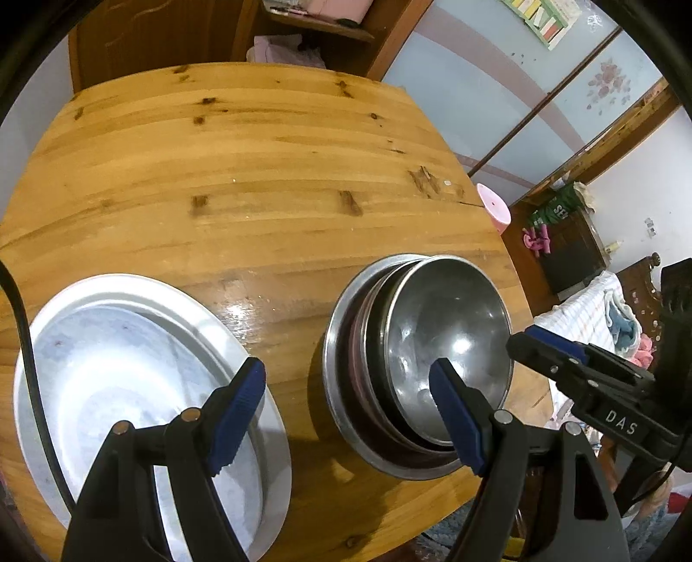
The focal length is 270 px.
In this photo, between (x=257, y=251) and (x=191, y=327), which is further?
(x=257, y=251)

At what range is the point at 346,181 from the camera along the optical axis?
0.26 meters

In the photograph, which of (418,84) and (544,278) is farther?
(544,278)

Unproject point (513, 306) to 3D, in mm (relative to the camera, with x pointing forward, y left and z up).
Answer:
(290, -215, -16)

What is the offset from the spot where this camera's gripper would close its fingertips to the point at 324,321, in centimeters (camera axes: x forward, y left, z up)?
(6.5, 1.5, 1.4)

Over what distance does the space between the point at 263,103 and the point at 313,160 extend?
0.12 m

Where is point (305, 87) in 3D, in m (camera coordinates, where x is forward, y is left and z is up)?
(0.309, 0.057, 0.308)

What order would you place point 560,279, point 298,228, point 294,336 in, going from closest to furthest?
point 294,336, point 298,228, point 560,279

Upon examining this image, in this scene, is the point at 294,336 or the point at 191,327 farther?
the point at 294,336

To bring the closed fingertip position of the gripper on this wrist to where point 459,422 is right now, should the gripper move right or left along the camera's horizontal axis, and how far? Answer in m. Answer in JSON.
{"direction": "right", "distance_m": 0.040}

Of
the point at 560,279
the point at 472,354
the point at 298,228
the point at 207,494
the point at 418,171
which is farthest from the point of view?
the point at 560,279

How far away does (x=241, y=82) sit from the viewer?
27.0cm

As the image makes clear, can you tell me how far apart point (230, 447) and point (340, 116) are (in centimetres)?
37.1

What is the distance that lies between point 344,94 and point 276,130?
0.560 ft

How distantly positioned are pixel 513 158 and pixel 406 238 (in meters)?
1.38

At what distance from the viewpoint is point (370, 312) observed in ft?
0.43

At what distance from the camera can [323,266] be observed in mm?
211

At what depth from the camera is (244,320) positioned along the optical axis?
0.17 metres

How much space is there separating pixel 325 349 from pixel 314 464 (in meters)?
0.09

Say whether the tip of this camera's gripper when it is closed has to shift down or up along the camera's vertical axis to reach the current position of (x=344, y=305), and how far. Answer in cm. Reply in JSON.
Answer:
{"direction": "up", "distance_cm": 2.8}

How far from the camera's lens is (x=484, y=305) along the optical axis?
164 millimetres

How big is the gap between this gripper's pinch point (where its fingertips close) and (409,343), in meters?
0.04

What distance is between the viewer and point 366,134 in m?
0.30

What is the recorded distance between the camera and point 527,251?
169.2cm

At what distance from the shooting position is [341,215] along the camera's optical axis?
9.31 inches

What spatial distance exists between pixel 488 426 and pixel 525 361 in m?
0.10

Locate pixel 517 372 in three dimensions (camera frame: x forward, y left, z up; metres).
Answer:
(0.256, -0.205, -0.094)
